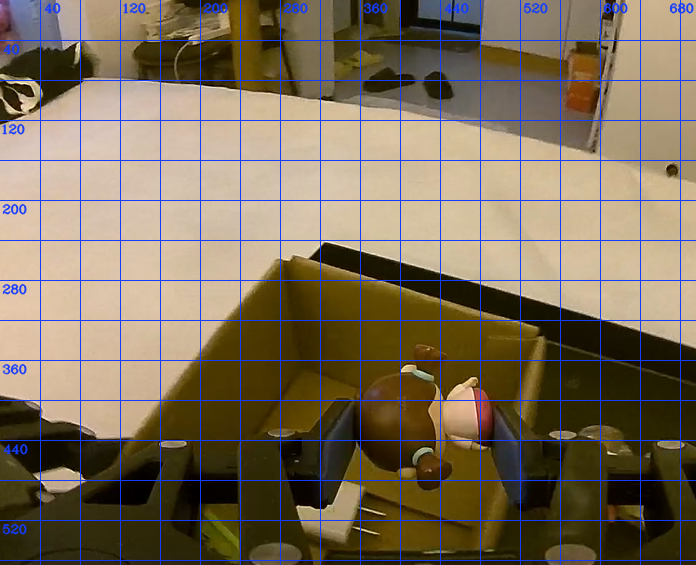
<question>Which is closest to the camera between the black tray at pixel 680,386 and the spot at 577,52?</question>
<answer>The black tray at pixel 680,386.</answer>
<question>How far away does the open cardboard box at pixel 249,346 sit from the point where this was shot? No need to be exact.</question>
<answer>270 mm.</answer>
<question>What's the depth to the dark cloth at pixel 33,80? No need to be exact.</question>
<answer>944 mm.</answer>
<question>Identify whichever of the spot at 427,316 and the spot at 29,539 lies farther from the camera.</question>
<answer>The spot at 427,316.</answer>
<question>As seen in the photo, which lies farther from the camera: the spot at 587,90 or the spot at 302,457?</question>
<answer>The spot at 587,90.</answer>
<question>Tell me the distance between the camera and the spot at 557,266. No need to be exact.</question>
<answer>430 mm.</answer>
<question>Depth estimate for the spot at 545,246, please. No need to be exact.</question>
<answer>455 mm.</answer>
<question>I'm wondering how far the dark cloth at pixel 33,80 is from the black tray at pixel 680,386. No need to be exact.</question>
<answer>1299 mm.</answer>
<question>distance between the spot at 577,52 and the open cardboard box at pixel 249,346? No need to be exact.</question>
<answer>2092 mm.</answer>
